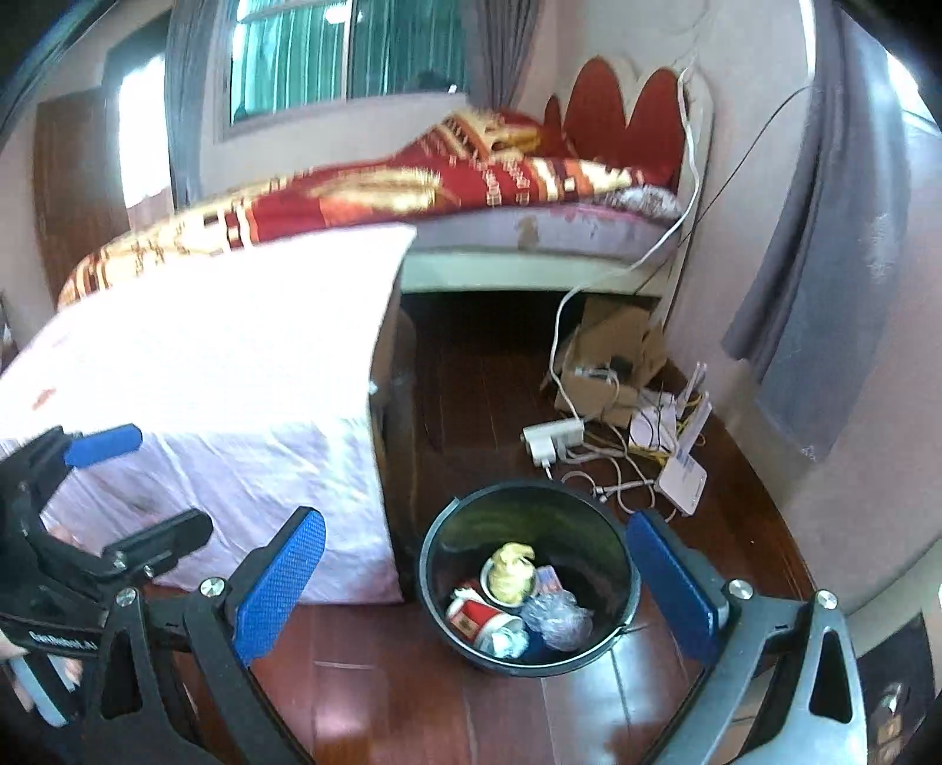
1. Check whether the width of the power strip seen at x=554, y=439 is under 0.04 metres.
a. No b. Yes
a
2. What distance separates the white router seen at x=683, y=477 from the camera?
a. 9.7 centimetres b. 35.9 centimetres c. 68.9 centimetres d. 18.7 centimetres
c
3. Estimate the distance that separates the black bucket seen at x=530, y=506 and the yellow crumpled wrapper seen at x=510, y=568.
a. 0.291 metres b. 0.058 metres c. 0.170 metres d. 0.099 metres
d
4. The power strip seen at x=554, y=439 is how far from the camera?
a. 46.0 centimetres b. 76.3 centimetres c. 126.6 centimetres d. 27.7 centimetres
b
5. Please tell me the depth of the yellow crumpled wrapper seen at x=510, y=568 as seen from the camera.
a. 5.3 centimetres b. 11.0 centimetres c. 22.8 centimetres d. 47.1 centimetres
d
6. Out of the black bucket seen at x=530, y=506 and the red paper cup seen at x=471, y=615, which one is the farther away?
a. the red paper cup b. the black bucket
b
